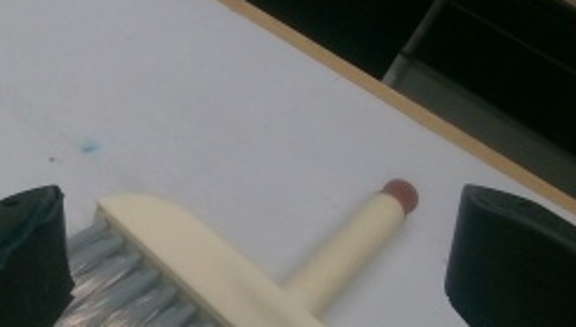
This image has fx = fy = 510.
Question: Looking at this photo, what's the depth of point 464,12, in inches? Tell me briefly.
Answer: Relative to the camera, point 464,12 sits at a depth of 62.6 in.

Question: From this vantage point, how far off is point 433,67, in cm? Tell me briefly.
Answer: From the lens, point 433,67 is about 167.1 cm away.

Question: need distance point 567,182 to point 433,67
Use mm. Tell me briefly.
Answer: Between point 567,182 and point 433,67, the distance is 520 mm.

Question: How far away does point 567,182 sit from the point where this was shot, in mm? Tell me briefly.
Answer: The distance between the lens and point 567,182 is 1635 mm.

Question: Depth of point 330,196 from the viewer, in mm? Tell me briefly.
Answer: The distance from the camera to point 330,196 is 308 mm.

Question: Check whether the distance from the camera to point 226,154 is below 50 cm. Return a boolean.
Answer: true

